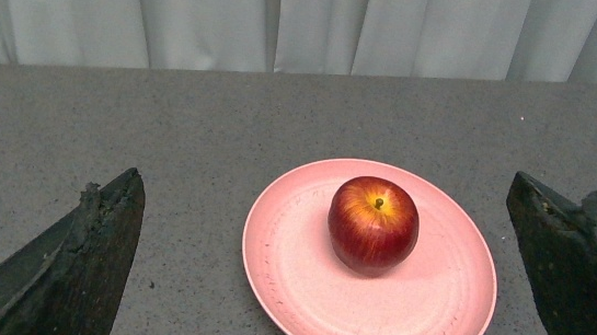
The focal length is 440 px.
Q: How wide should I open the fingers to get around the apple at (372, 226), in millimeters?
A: 78 mm.
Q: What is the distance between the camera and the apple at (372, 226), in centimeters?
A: 35.8 cm.
